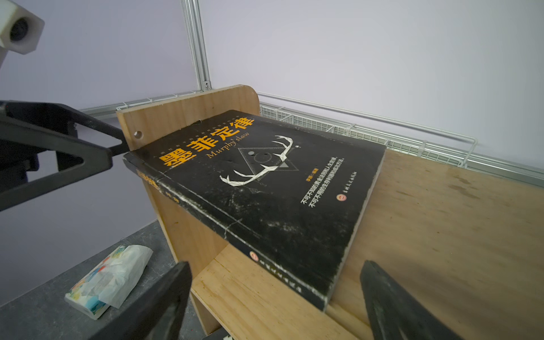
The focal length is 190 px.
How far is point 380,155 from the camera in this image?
18.0 centimetres

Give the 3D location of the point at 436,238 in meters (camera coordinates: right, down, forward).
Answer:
(0.110, 0.048, 0.129)

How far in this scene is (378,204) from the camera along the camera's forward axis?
0.158 metres

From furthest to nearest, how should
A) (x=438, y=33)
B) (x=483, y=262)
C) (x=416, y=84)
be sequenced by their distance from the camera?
(x=416, y=84) → (x=438, y=33) → (x=483, y=262)

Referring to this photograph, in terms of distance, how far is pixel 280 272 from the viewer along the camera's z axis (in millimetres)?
96

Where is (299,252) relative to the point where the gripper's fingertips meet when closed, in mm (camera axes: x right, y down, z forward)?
(14, -6, 8)

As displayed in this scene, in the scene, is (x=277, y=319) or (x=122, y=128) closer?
(x=122, y=128)

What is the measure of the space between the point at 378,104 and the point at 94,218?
825mm

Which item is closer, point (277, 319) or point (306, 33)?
point (277, 319)

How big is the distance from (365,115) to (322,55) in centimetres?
14.7

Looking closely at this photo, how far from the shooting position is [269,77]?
0.513m

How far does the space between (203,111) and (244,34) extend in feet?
1.237

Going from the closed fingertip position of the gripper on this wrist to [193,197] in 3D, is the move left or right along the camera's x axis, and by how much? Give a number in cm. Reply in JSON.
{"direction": "left", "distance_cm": 5.8}

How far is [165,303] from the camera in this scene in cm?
7.5

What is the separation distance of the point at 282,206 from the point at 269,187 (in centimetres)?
2.1

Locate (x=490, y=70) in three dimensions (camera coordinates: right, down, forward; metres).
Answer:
(0.286, -0.116, 0.251)

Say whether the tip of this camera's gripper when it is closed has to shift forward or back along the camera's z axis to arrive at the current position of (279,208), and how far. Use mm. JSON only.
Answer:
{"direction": "forward", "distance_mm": 34}

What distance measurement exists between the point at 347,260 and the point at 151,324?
10.0cm

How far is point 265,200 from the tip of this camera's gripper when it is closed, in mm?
48

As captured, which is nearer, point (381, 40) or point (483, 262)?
point (483, 262)

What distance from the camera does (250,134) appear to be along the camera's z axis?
0.219 metres

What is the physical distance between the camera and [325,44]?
15.06 inches

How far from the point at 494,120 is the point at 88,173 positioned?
0.469 m

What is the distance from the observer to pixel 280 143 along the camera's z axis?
0.661ft

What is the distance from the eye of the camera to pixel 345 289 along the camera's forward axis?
10.0 cm

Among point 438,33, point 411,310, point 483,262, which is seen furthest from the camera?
point 438,33

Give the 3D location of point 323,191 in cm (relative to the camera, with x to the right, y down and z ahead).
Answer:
(3.6, 1.9, 14.1)
